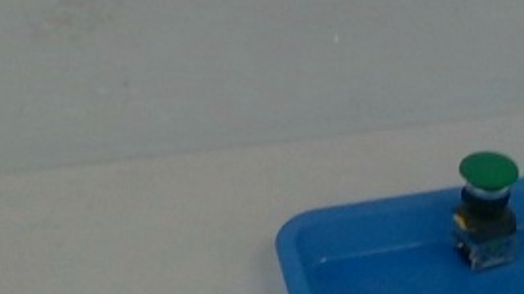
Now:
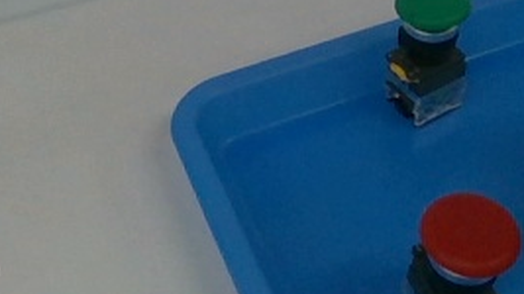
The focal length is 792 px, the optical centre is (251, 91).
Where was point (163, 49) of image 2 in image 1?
[280, 190]
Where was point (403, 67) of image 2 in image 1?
[463, 218]
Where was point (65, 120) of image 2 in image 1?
[196, 231]
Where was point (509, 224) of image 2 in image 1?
out of view
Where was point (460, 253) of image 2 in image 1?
out of view
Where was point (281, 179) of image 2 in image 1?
out of view
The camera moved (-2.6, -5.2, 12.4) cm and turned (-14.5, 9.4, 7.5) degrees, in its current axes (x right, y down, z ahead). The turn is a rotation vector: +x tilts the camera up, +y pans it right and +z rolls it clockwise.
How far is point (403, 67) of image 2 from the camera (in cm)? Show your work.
In image 1: (463, 218)
Lens distortion: small
Without the rotation = (463, 218) rotated by (14.5, -9.4, -7.5) degrees = (329, -4)
Parallax in x = 329 - 403 = -74 px
Pixels from centre = 329 - 251 = 78 px
Depth = (focal length * move right - pixels from centre * move ahead) / parallax = (792 * (-2.6) - 78 * 12.4) / (-74) = (-2059.2 - 967.2) / (-74) = -3026.4 / (-74) = 40.9 cm
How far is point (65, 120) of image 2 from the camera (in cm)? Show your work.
In image 1: (196, 231)
Lens distortion: small
Without the rotation = (196, 231) rotated by (14.5, -9.4, -7.5) degrees = (70, 45)
Parallax in y = 45 - 120 = -75 px
Pixels from centre = 45 - 91 = -46 px
Depth = (focal length * move down - pixels from centre * move ahead) / parallax = (792 * (-5.2) - (-46) * 12.4) / (-75) = (-4118.4 - (-570.4)) / (-75) = -3548 / (-75) = 47.3 cm
